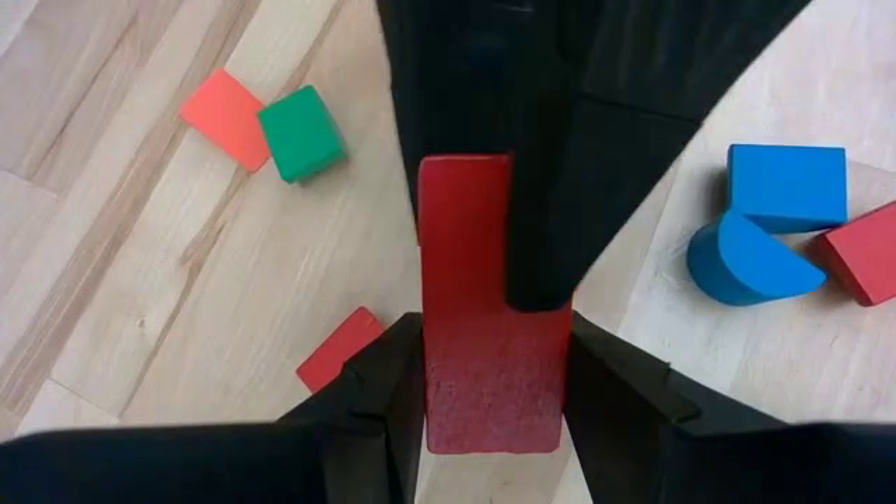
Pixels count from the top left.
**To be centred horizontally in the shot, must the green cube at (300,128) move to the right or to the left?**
Right.

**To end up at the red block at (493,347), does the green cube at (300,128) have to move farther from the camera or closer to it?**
Closer.

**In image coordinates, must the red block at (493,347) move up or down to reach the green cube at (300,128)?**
Up.

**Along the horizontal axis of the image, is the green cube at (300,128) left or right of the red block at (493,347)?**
Left.

